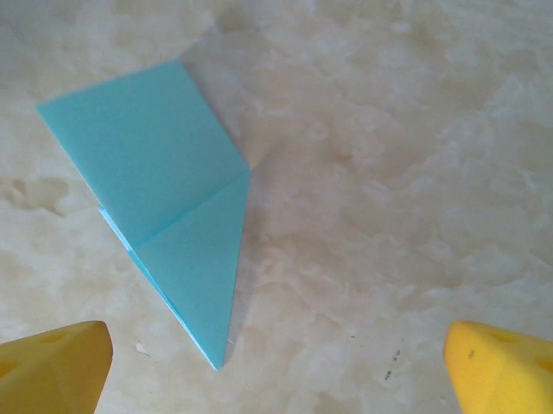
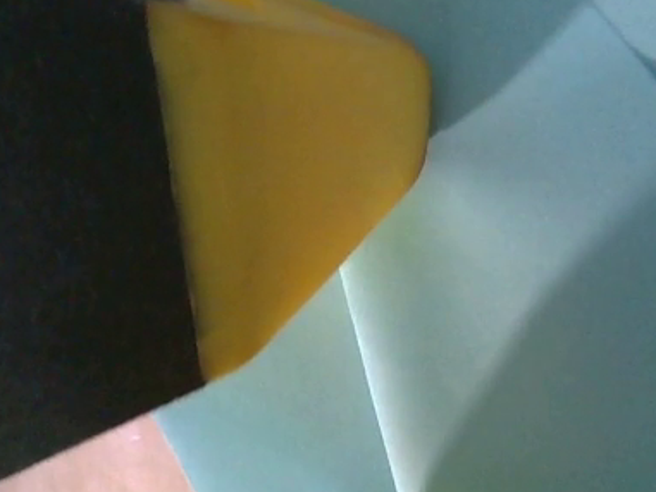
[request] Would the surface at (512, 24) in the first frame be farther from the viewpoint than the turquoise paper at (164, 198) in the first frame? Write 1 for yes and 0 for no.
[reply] 1
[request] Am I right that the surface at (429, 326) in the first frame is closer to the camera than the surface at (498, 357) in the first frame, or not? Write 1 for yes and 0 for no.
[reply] 0
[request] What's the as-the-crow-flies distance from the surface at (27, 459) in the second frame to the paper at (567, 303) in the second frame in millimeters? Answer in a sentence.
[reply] The real-world distance between the surface at (27, 459) in the second frame and the paper at (567, 303) in the second frame is approximately 60 mm.
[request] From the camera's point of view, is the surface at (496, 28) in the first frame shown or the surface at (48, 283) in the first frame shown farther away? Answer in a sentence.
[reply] Of the surface at (48, 283) in the first frame shown and the surface at (496, 28) in the first frame shown, the more distant from the viewpoint is the surface at (496, 28) in the first frame shown.
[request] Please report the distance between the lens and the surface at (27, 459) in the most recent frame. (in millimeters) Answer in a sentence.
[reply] By my estimate, the surface at (27, 459) in the most recent frame is 63 mm from the camera.
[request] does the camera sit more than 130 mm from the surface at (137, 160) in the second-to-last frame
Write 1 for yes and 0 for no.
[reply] 1
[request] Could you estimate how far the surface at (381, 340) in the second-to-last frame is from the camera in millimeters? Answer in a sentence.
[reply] The distance from the camera to the surface at (381, 340) in the second-to-last frame comes out to 229 mm.
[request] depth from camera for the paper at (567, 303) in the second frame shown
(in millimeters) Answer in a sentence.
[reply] Looking through the camera, the paper at (567, 303) in the second frame shown is about 78 mm away.
